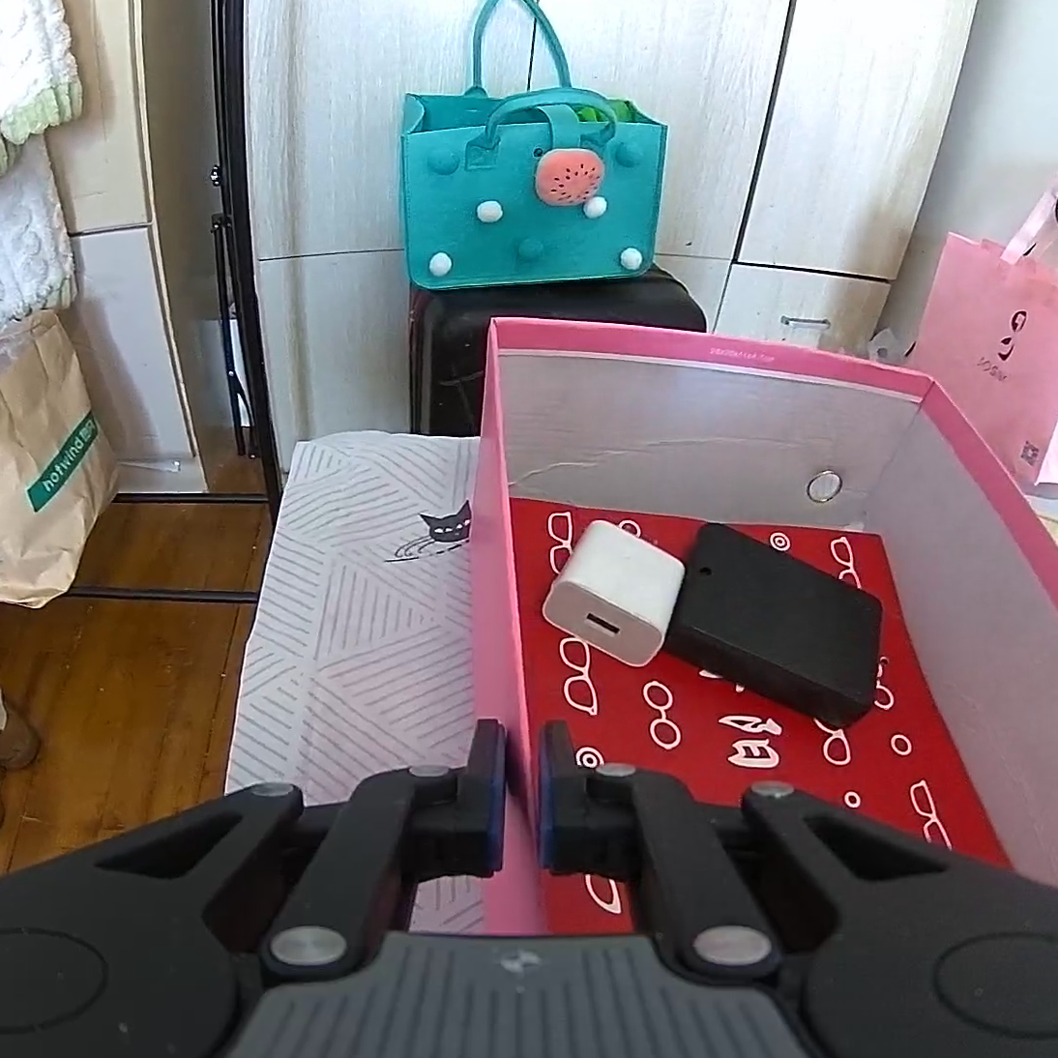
In the real scene, the teal bag @ (540, 183) and the black suitcase @ (448, 323) are separated by seven inches, point to point.
As far as I can tell, the teal bag @ (540, 183) is twenty-seven inches from the camera.
